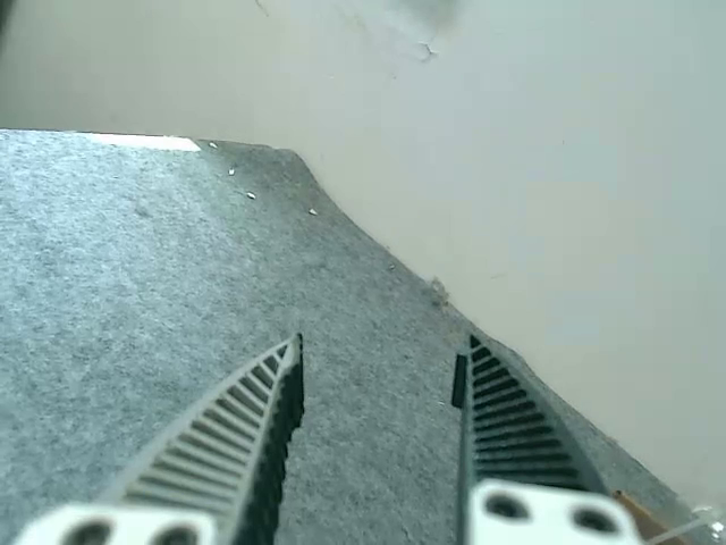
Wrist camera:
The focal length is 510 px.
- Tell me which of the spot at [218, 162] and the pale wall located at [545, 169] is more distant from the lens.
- The farther one is the spot at [218, 162].
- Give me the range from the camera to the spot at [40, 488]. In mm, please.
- Looks like 208 mm.
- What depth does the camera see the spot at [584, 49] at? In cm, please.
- It's roughly 42.0 cm from the lens.
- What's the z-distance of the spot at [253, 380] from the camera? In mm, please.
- I'd say 110 mm.
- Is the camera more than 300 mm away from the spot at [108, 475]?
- no
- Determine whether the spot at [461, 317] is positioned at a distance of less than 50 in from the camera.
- yes
